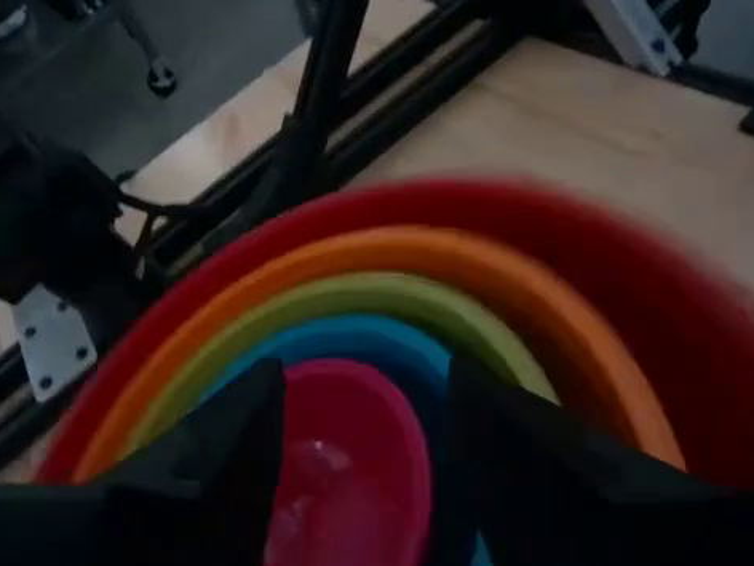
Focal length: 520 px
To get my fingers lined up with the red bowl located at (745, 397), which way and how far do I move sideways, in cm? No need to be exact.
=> 12 cm right, more or less.
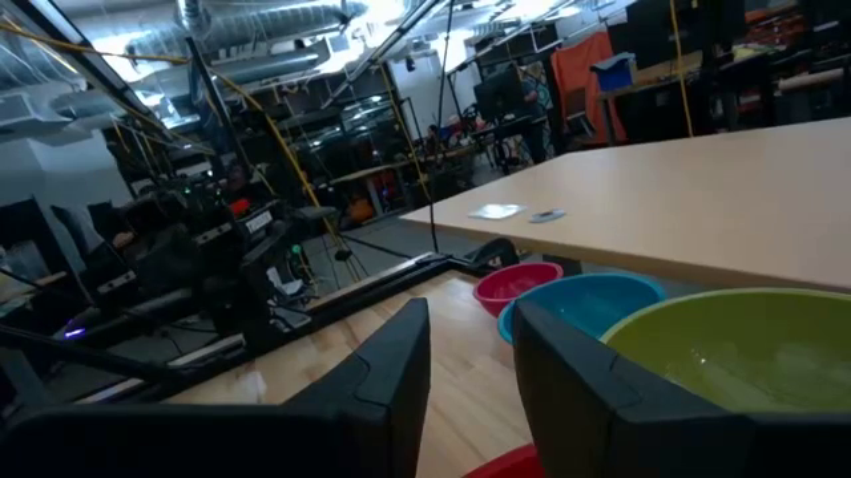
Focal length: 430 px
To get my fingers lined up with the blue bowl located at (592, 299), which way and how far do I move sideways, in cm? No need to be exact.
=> 17 cm right, more or less.
